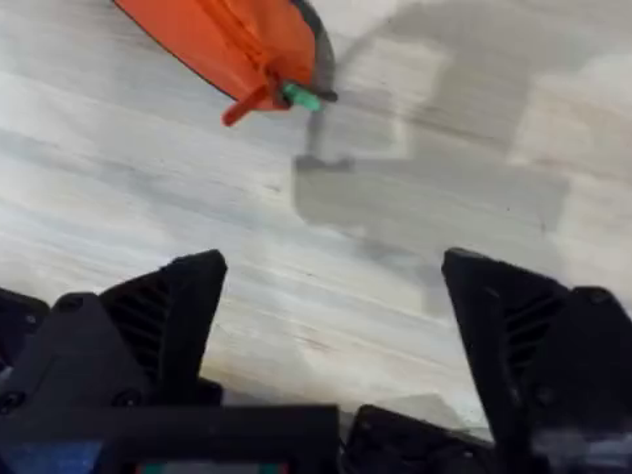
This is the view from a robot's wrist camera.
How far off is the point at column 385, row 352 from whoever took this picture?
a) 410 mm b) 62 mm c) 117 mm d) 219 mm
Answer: a)
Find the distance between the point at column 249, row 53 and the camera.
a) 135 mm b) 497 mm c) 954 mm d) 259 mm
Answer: d)
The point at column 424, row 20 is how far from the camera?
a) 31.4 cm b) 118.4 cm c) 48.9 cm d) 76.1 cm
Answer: a)
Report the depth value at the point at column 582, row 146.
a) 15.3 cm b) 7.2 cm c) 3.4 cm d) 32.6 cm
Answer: d)
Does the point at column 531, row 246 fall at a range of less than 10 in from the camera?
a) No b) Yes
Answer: a)
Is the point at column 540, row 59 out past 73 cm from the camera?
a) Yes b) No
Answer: b)
